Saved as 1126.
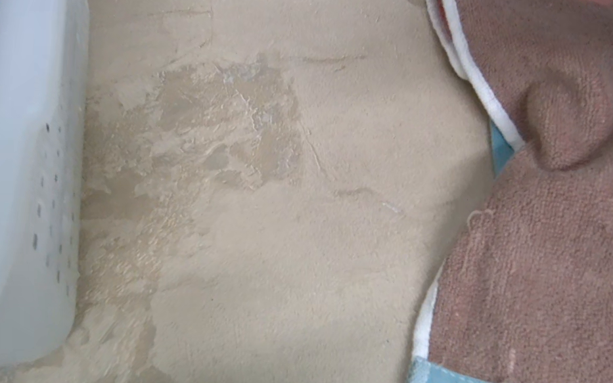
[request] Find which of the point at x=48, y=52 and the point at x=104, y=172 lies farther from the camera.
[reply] Looks like the point at x=104, y=172.
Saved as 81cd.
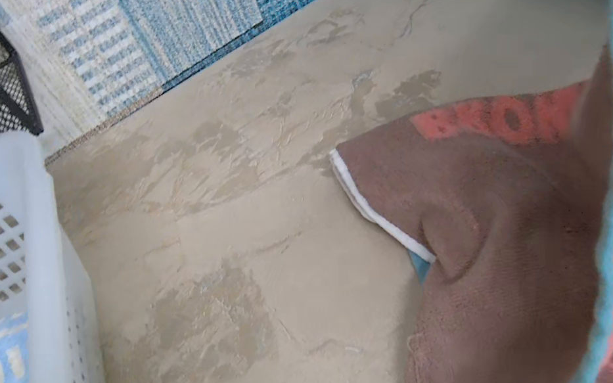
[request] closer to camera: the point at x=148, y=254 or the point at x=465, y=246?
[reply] the point at x=465, y=246
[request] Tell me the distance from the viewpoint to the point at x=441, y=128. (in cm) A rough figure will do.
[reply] Approximately 29cm.
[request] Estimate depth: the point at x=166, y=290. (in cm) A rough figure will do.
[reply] 30cm from the camera.
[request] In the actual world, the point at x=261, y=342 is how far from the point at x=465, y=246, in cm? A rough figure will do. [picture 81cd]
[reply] Close to 13cm.
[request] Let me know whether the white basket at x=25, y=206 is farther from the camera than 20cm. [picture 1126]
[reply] Nope
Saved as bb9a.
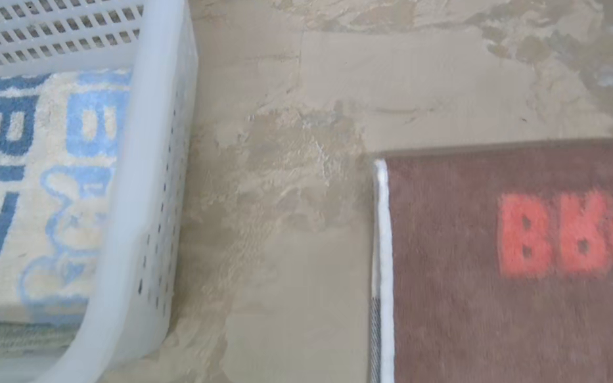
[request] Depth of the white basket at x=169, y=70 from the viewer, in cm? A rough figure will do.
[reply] Approximately 18cm.
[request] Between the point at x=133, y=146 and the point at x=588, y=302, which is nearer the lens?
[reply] That's the point at x=133, y=146.
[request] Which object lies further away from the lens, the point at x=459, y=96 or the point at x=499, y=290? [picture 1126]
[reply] The point at x=459, y=96 is the farther one.
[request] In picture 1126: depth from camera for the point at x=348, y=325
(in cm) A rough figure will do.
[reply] Estimated at 18cm.
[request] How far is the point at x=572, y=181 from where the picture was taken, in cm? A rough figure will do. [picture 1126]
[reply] It's about 17cm away.
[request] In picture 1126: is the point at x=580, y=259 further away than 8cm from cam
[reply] Yep
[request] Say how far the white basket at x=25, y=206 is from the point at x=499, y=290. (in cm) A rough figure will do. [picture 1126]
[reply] Roughly 17cm.
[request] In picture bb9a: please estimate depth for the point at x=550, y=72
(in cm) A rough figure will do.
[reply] Estimated at 26cm.
